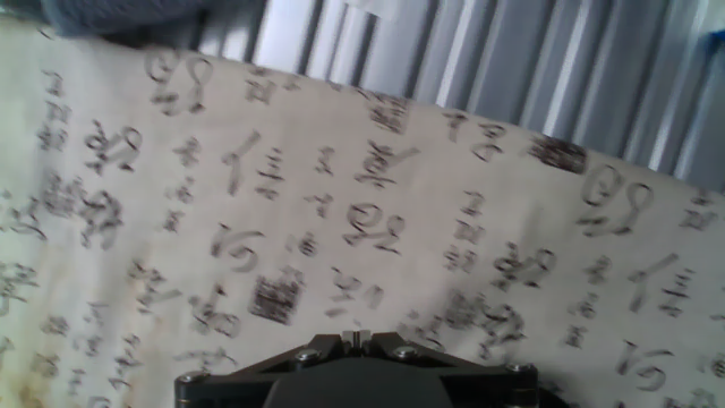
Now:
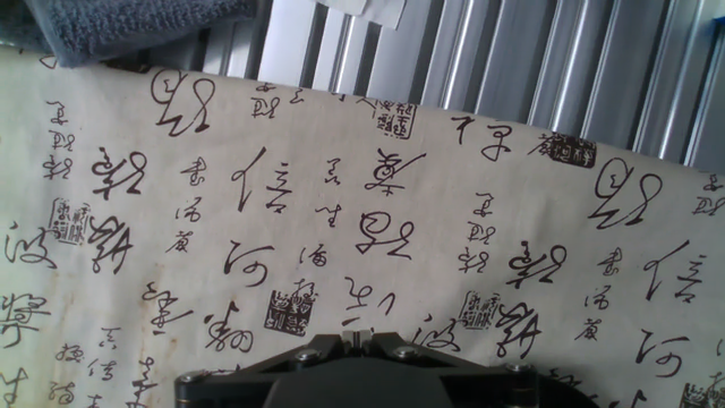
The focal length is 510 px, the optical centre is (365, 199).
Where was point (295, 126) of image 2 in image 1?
[289, 113]
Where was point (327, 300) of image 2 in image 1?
[314, 290]
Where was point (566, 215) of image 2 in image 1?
[555, 220]
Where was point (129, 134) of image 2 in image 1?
[124, 110]
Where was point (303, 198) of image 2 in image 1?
[293, 186]
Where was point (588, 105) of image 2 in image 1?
[584, 112]
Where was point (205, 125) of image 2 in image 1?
[200, 105]
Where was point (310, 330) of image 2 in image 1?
[297, 320]
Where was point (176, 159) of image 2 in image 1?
[169, 138]
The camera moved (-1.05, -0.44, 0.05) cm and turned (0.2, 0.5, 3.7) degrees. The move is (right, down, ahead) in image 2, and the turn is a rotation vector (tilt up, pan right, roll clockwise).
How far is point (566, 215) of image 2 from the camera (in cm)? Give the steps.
In image 1: (555, 220)
Lens distortion: small
With the camera's turn undone = (555, 220) rotated by (-0.2, -0.5, -3.7) degrees = (551, 210)
Parallax in x = 551 − 566 = -15 px
Pixels from centre = 551 − 365 = 186 px
Depth = (focal length × move right − pixels from centre × move ahead) ÷ parallax = (510 × (-1.05) − 186 × 0.05) ÷ (-15) = (-535.5 − 9.3) ÷ (-15) = -544.8 ÷ (-15) = 36.3 cm
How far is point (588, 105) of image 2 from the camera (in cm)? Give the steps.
In image 1: (584, 112)
Lens distortion: small
With the camera's turn undone = (584, 112) rotated by (-0.2, -0.5, -3.7) degrees = (573, 100)
Parallax in x = 573 − 588 = -15 px
Pixels from centre = 573 − 365 = 208 px
Depth = (focal length × move right − pixels from centre × move ahead) ÷ parallax = (510 × (-1.05) − 208 × 0.05) ÷ (-15) = (-535.5 − 10.4) ÷ (-15) = -545.9 ÷ (-15) = 36.4 cm
